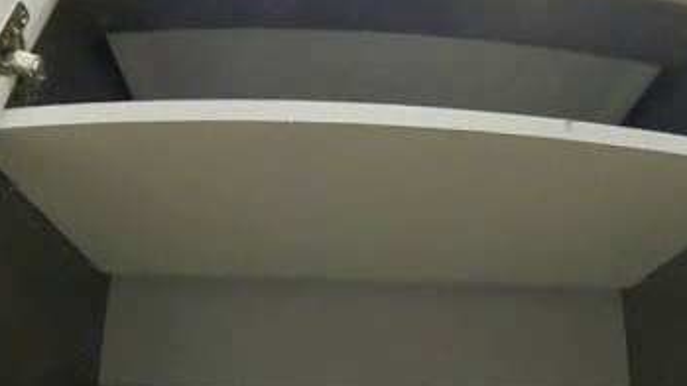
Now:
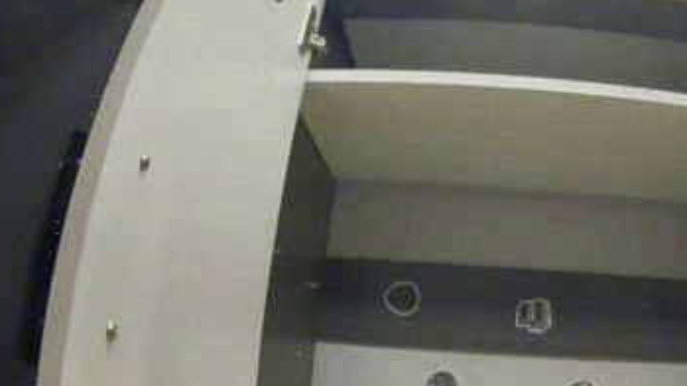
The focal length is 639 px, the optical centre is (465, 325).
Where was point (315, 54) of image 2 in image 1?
[23, 77]
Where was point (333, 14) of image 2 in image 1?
[81, 24]
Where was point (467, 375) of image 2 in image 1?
out of view
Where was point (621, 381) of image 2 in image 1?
out of view
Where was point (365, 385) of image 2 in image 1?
out of view
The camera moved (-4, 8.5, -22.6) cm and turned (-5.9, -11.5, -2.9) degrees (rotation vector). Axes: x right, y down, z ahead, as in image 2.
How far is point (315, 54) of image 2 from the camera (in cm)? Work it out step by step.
Same point in image 1: (23, 77)
Lens distortion: too large to triangulate
Depth by eye ≈ 51.4 cm
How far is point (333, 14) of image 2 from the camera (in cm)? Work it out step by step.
Same point in image 1: (81, 24)
Lens distortion: too large to triangulate
Depth by eye ≈ 57.1 cm
